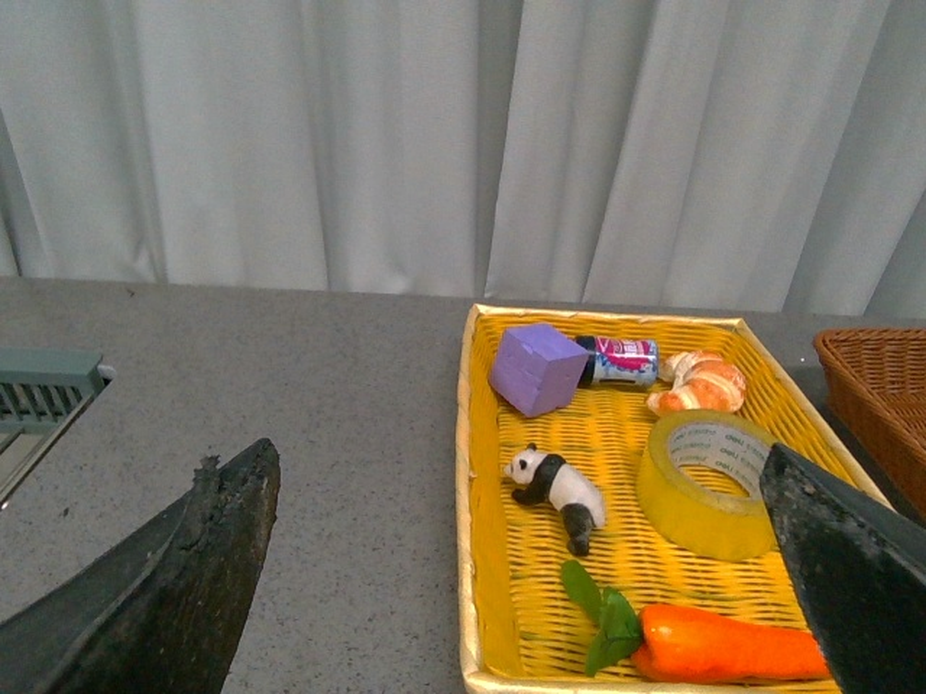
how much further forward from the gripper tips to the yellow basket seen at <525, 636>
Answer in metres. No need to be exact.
About 0.14m along the axis.
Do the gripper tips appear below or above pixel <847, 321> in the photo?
The gripper tips appear below pixel <847, 321> in the photo.
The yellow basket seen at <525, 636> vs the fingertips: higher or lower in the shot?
In the shot, the yellow basket seen at <525, 636> appears lower than the fingertips.
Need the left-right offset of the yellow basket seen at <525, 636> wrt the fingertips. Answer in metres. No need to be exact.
0.03m to the right, more or less.
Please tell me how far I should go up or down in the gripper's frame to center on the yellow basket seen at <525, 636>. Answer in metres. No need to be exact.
Shift 0.26m down to line up.
